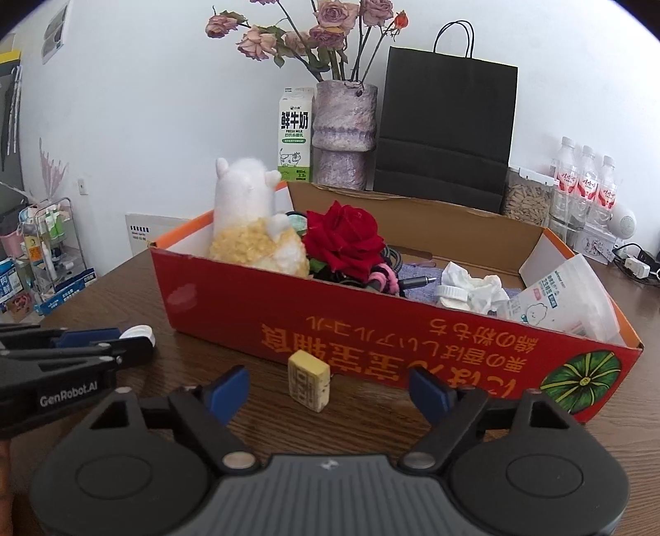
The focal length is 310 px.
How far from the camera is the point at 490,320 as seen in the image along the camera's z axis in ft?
0.428

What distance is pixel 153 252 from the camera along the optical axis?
0.584 ft

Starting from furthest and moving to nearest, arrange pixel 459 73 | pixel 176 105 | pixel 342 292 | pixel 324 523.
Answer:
pixel 176 105 > pixel 459 73 > pixel 342 292 > pixel 324 523

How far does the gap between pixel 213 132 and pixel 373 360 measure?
0.845 m

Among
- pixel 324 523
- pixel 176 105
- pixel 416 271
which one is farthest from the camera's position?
pixel 176 105

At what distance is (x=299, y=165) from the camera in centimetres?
62.8

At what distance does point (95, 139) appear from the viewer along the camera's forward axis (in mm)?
882

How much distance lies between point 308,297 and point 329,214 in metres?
0.073

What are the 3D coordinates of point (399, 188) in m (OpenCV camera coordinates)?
(0.134, -0.213, 0.563)

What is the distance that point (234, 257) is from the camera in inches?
6.69

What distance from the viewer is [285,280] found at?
0.154 metres

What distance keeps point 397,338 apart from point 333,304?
3.7 centimetres

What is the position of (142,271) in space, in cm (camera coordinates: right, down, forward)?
(-21.4, -3.0, 30.1)

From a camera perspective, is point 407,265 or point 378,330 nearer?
point 378,330

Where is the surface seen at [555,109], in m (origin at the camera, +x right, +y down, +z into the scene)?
(0.497, -0.415, 0.441)

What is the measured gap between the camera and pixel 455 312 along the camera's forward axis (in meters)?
0.134

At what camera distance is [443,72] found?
43.2 cm

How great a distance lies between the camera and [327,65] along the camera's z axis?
0.478 m

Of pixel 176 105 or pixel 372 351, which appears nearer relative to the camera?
pixel 372 351

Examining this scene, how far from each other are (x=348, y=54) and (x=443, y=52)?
206 mm

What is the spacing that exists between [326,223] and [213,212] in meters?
0.098

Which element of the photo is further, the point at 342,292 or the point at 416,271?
the point at 416,271

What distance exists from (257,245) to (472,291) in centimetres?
19.1
